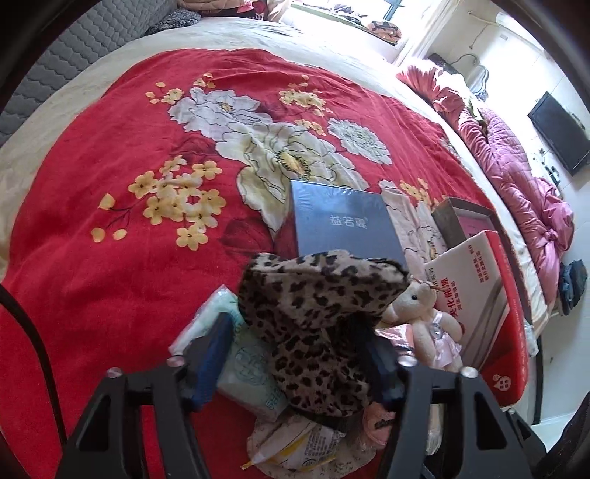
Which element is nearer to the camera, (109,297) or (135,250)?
(109,297)

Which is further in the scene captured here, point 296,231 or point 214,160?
point 214,160

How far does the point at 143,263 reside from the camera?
0.442 feet

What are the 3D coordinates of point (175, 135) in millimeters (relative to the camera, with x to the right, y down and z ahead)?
(-131, -138, 202)

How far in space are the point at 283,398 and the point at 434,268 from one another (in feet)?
0.632

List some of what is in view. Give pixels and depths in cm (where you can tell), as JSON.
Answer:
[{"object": "leopard-print cloth", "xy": [316, 313], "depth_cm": 9.4}, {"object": "pink dress", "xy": [446, 352], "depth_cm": 13.9}, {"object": "dark blue box", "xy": [339, 224], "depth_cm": 13.5}, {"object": "tissue pack", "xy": [247, 364], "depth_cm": 11.5}, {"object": "red floral blanket", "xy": [129, 258], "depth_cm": 13.1}, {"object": "pink quilt", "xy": [516, 165]}]

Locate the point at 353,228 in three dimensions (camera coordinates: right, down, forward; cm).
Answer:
(3.8, -1.8, 13.6)

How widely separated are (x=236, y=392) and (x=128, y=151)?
0.781 ft

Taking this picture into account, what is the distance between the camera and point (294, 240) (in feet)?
0.411

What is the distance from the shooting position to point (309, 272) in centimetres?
8.5

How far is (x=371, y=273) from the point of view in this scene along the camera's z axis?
8.3cm

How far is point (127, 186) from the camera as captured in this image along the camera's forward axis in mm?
154

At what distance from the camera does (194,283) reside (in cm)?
14.6

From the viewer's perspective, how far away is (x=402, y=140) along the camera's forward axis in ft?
1.180

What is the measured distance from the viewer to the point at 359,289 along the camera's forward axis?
0.086m

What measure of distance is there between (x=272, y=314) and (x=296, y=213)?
0.061 meters

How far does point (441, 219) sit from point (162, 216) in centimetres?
33.0

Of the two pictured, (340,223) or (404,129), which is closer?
(340,223)
